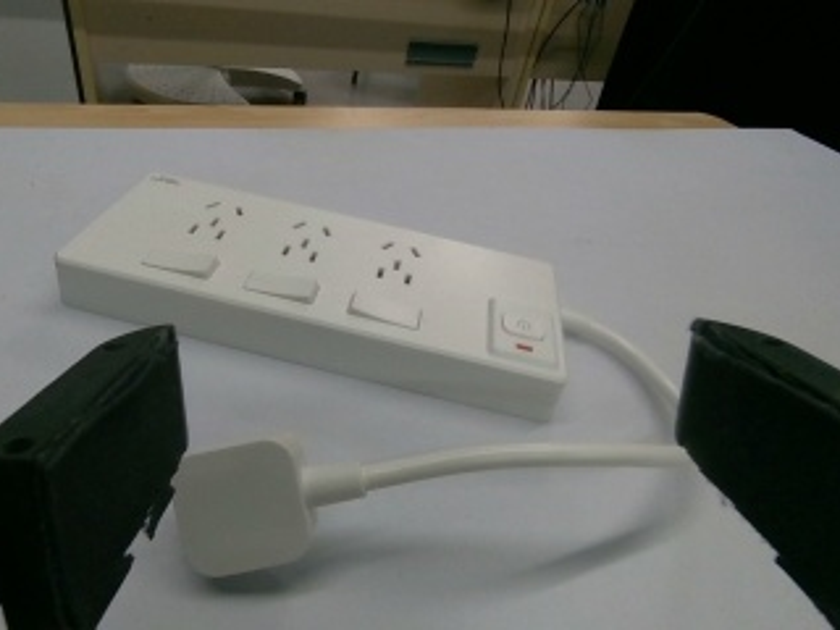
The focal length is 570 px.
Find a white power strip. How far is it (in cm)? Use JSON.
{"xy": [405, 308], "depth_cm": 24.0}
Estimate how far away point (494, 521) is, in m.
0.197
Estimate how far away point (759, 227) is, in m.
0.419
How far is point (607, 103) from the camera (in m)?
1.522
